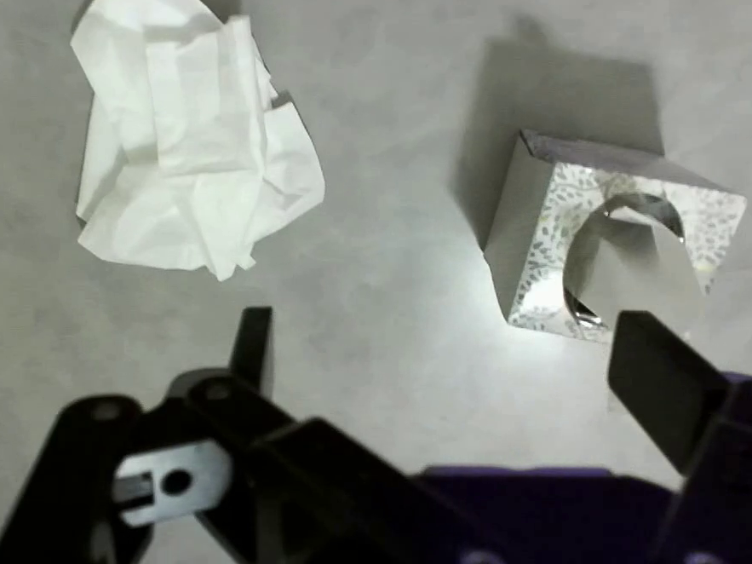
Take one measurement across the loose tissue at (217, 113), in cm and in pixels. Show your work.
Physical size ≈ 18.3 cm
Edges: (89, 118), (296, 111)
Size in pixels = √((296 − 89)² + (118 − 111)²) = 207 px
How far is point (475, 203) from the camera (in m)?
0.525
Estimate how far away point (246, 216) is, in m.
0.506
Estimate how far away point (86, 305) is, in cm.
61.6
